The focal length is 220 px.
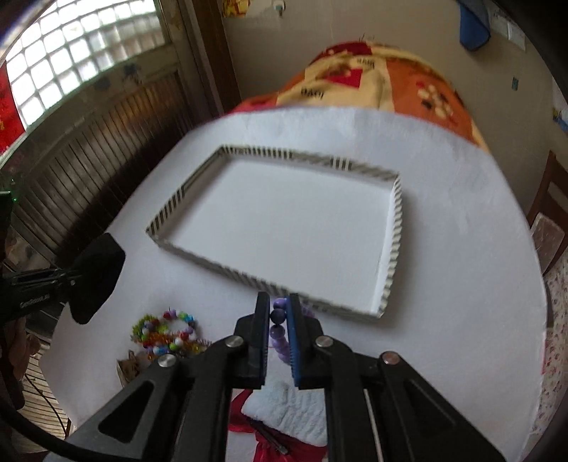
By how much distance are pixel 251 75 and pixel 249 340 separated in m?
0.879

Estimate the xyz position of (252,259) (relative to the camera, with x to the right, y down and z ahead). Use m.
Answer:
(-0.028, 0.021, 0.275)

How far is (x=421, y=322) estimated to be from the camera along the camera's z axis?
19.4 centimetres

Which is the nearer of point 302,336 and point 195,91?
point 302,336

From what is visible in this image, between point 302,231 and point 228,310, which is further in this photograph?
point 302,231

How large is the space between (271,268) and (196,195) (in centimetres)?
20.2

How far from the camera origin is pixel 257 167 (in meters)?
0.385

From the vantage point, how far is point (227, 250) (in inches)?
11.33

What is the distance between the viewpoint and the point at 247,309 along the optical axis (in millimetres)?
238

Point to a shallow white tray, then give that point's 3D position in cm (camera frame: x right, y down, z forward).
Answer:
(391, 249), at (14.0, 0.8, 23.3)

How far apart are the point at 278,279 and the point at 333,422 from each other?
0.703 feet

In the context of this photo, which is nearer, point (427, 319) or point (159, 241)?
point (427, 319)

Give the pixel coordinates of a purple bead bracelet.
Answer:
(279, 302)

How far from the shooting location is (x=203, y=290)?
0.259m

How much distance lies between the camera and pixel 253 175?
1.223 feet

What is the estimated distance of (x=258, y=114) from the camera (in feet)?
1.380

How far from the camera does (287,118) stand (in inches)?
15.72

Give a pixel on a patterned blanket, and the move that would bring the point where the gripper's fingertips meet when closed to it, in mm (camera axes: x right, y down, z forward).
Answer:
[391,78], offset (302, -462, 252)

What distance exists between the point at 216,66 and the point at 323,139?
0.567m

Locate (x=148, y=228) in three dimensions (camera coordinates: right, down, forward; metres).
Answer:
(-0.191, -0.021, 0.290)
